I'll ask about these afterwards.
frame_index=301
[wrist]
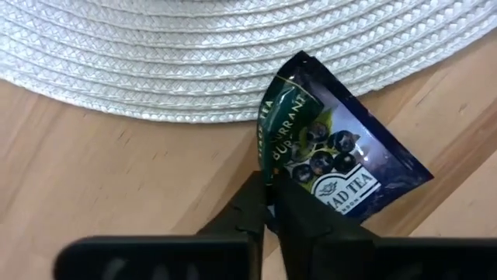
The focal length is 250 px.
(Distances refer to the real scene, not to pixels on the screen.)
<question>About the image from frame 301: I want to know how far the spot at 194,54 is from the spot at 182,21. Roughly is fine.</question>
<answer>Approximately 1 cm.</answer>
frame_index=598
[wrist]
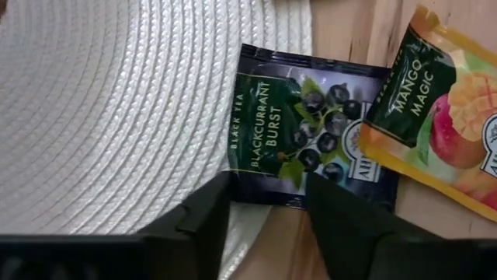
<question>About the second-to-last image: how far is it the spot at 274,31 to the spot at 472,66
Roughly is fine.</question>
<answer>Approximately 6 cm.</answer>
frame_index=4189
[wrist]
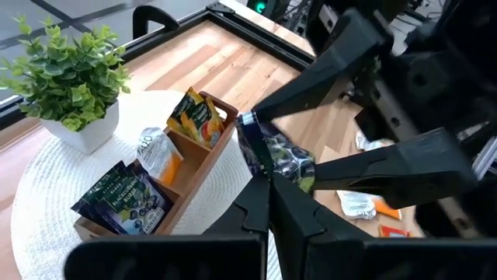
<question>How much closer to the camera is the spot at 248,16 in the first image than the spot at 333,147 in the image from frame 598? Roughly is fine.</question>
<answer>3 cm.</answer>
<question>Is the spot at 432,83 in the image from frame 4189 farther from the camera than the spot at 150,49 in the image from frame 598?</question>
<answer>Yes.</answer>
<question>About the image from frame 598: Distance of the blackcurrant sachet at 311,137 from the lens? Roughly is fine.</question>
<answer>Approximately 10 cm.</answer>
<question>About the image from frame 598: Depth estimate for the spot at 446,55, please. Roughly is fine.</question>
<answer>Approximately 10 cm.</answer>
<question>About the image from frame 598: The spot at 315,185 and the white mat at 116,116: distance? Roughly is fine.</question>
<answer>Approximately 9 cm.</answer>
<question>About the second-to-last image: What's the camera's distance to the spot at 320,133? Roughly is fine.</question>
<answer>Approximately 10 cm.</answer>
